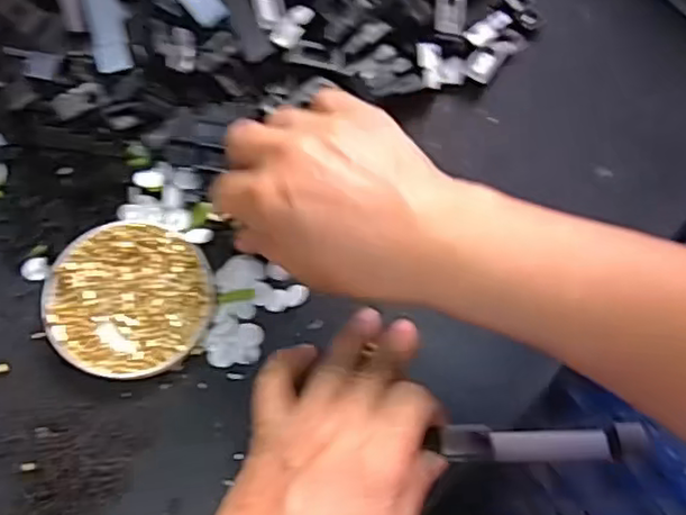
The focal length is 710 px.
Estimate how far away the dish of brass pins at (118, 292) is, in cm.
34.7
